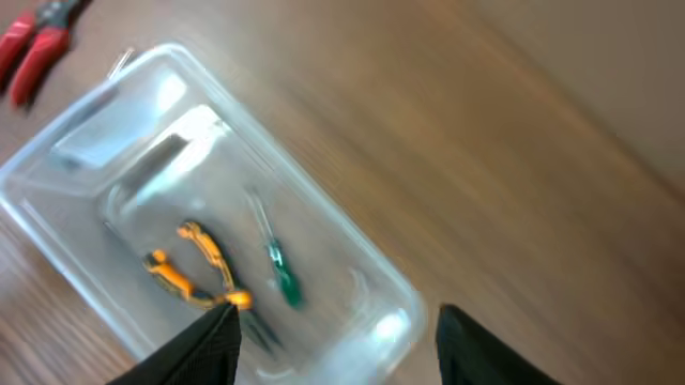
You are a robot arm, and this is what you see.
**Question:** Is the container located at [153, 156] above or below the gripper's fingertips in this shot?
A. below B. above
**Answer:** B

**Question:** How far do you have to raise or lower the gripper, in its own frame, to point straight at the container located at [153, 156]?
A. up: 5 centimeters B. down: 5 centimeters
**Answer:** B

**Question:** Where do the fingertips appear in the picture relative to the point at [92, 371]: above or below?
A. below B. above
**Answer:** B

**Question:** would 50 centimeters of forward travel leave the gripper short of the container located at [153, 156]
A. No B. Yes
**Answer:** A

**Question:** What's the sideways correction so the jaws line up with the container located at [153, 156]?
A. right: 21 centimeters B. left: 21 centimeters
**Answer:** B

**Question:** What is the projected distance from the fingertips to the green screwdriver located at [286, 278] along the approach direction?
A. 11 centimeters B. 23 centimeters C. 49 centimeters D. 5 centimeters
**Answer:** B

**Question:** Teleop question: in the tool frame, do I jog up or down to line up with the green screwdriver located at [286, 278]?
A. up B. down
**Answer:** B

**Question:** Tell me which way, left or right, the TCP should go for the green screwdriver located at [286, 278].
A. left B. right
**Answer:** A

